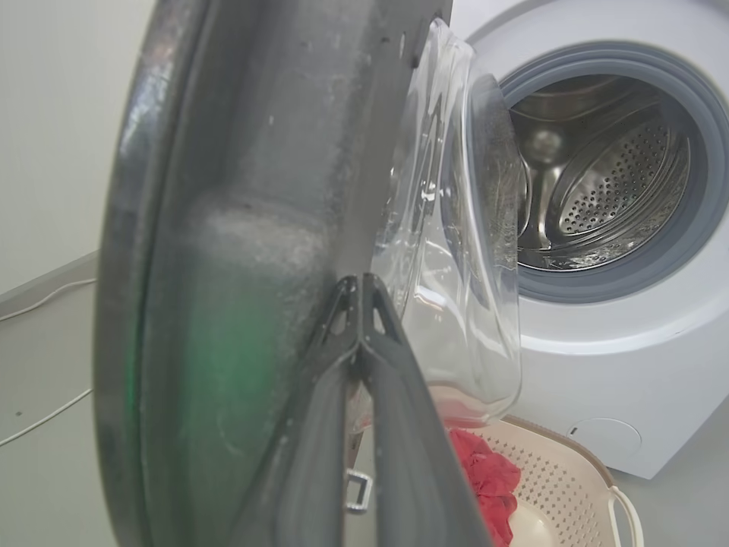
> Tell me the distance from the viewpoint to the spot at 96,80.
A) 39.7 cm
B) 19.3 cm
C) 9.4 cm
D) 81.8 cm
D) 81.8 cm
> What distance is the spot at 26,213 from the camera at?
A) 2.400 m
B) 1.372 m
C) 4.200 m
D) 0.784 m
D) 0.784 m
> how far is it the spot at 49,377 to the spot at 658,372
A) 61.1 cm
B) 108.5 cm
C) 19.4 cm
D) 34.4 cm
B) 108.5 cm
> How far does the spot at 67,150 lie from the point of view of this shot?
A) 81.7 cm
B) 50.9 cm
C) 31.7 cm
A) 81.7 cm
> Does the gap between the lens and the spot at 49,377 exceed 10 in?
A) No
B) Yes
B) Yes
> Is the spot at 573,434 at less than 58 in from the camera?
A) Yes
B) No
A) Yes
